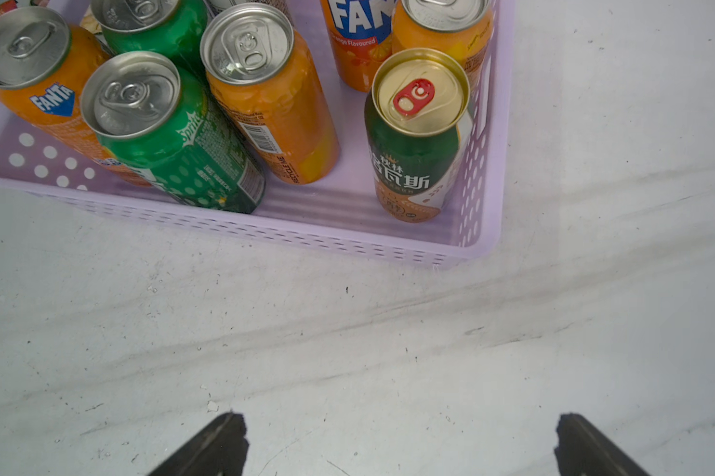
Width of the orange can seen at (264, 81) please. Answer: 60 mm
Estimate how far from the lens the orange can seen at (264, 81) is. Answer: 184 mm
